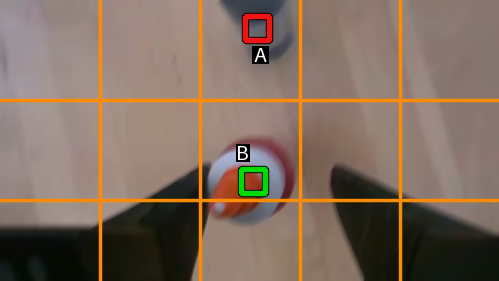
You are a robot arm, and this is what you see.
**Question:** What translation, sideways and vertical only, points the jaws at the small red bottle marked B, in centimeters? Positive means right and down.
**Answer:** [-0.9, -1.3]

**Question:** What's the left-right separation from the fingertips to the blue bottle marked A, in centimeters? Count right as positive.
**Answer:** -0.6

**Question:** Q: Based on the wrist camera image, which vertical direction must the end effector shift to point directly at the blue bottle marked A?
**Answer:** up

